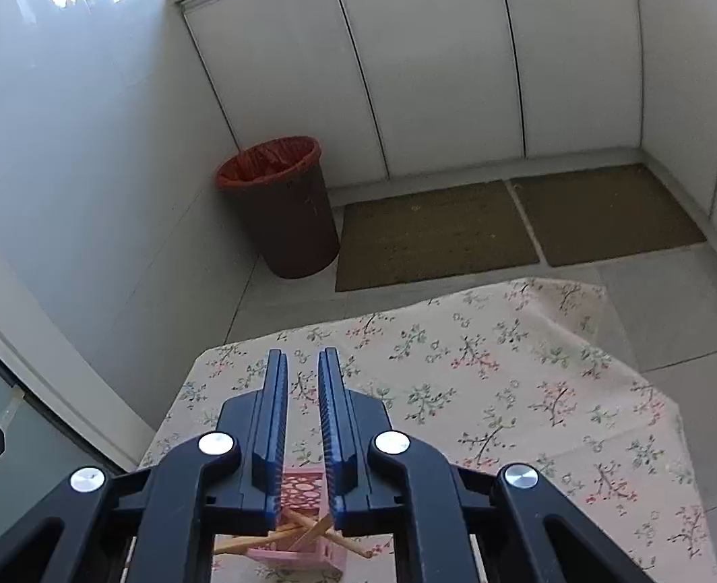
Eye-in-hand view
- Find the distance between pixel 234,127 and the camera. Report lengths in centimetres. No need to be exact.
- 107 cm
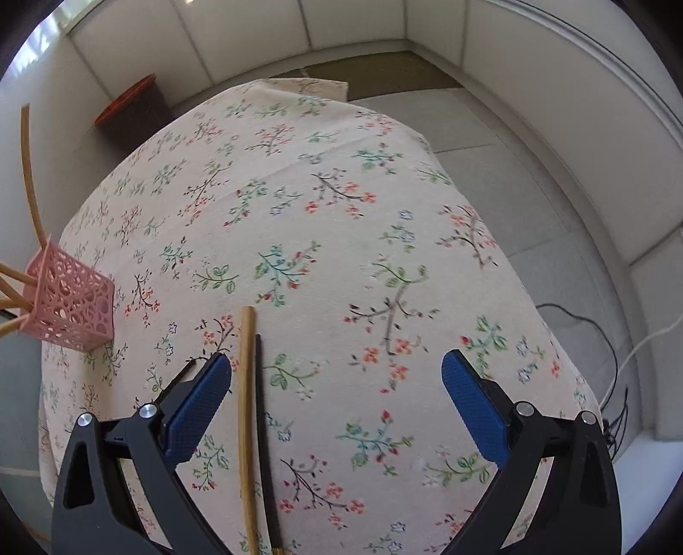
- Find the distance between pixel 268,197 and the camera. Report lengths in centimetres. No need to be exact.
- 21 cm
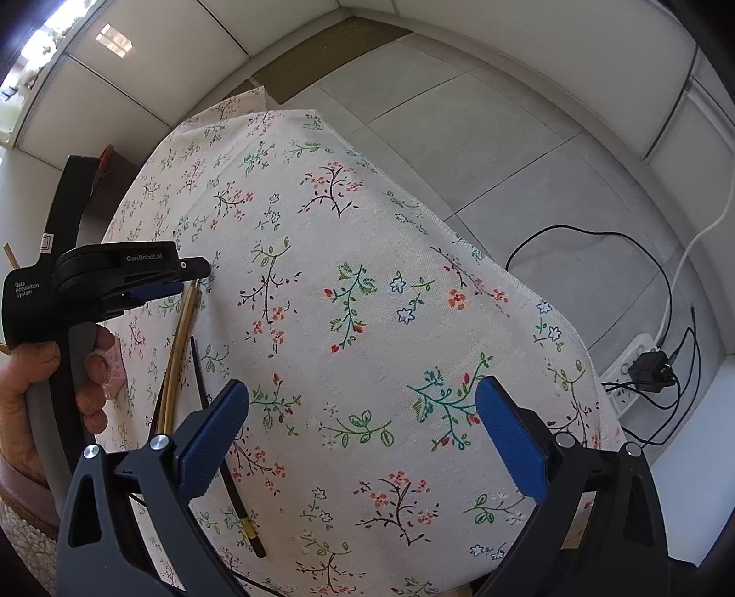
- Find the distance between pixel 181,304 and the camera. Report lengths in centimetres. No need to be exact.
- 23 cm
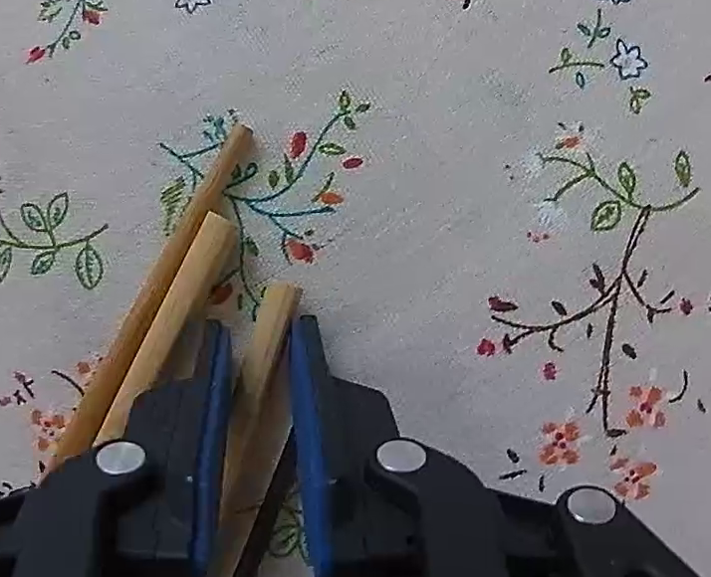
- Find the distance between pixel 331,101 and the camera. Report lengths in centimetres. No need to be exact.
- 13 cm
